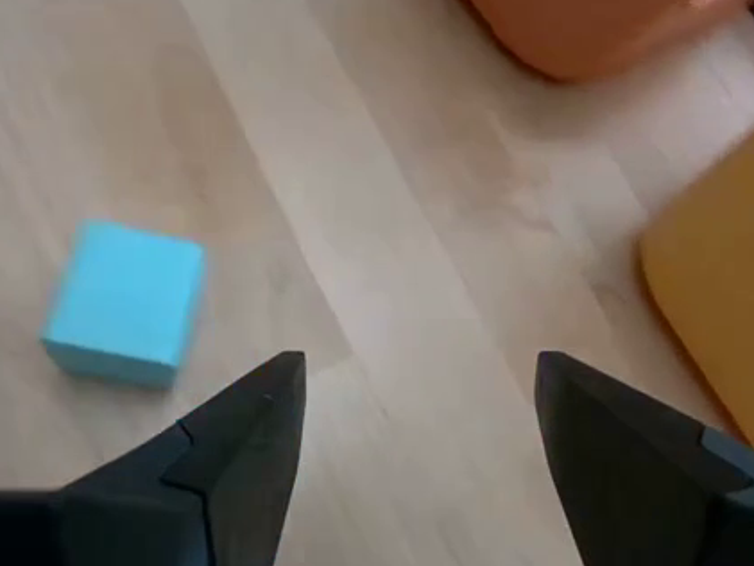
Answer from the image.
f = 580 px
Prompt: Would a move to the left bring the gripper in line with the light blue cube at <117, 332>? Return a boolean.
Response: True

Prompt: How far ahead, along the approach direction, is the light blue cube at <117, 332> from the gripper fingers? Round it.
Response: 2 centimetres

